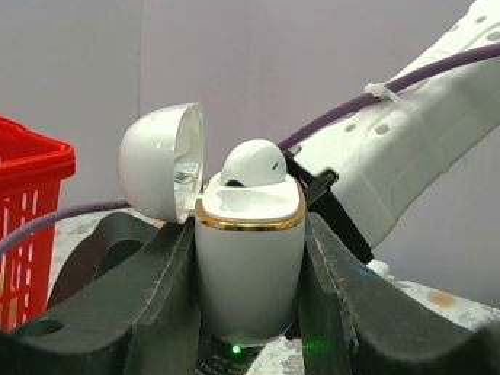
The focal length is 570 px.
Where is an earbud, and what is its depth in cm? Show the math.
Position in the image: (256, 163)
Opposite edges: (224, 163), (285, 163)
Span in the image = 285 - 224 = 61 px
Physical span ≈ 1.4 cm
Distance = focal length · physical span / span in the image = 570 · 1.4 / 61 = 13.1 cm
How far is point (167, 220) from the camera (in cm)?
11.2
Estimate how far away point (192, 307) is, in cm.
12.5
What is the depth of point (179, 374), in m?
0.10
